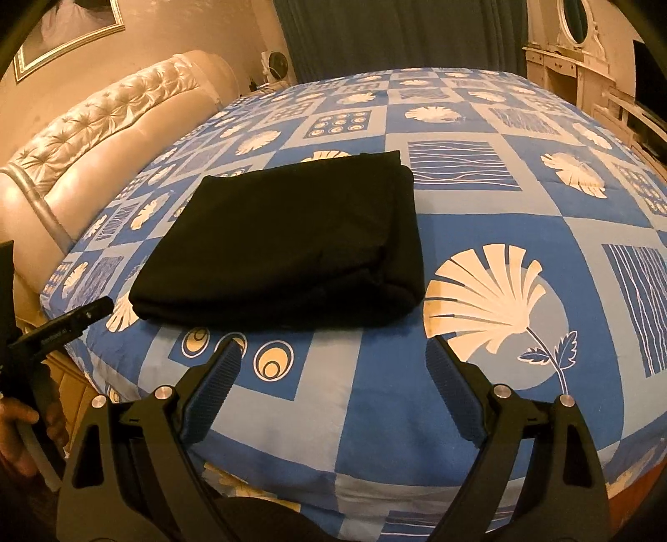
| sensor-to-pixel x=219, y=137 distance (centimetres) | 80 |
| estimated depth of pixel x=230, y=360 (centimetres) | 10 |
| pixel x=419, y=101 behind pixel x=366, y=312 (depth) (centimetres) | 38 |
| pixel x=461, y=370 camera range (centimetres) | 8 |
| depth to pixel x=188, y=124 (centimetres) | 110 |
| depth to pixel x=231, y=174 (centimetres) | 48 |
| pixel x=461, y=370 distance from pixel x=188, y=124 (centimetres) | 158 |
